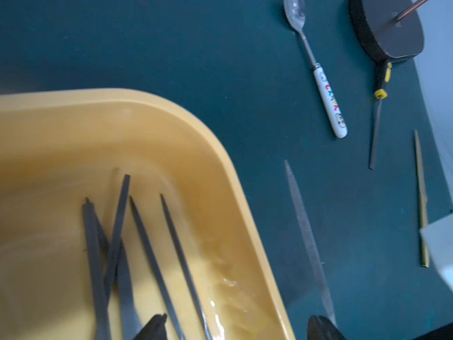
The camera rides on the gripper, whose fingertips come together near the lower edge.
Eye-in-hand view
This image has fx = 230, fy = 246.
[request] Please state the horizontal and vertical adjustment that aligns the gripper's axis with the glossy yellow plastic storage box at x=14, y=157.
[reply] Go 10 cm left and 6 cm up.
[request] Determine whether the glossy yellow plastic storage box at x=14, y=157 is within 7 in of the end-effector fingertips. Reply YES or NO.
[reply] YES
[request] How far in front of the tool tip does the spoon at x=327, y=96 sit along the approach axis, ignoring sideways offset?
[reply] The spoon at x=327, y=96: 23 cm.
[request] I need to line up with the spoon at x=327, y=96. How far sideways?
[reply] Close to 10 cm right.
